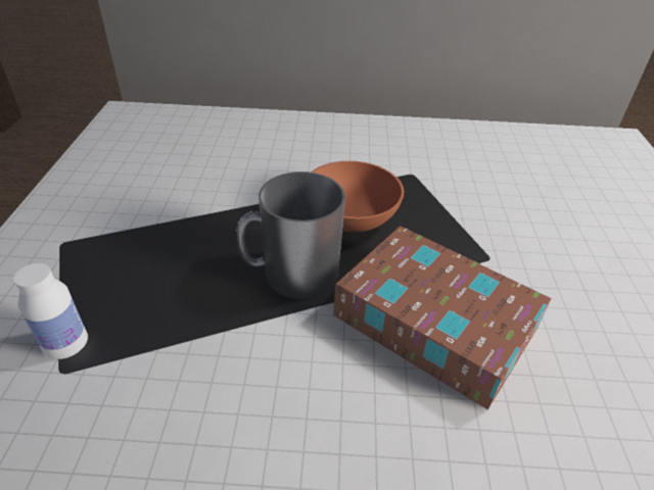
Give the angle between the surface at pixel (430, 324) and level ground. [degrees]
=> 0°
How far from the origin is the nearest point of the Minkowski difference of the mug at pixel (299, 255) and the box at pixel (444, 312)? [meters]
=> 0.03 metres
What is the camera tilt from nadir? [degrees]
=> 49°
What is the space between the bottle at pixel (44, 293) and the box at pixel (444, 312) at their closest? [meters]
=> 0.26 metres
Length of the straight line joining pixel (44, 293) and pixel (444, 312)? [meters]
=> 0.38 metres
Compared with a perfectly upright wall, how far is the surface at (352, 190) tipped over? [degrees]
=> 46°
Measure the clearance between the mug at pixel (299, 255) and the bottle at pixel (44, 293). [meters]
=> 0.17 metres
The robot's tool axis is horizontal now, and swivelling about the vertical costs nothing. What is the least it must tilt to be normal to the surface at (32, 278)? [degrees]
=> 90°
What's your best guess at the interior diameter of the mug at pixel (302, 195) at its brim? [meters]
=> 0.09 metres
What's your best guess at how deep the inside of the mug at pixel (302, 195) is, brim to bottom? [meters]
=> 0.11 metres
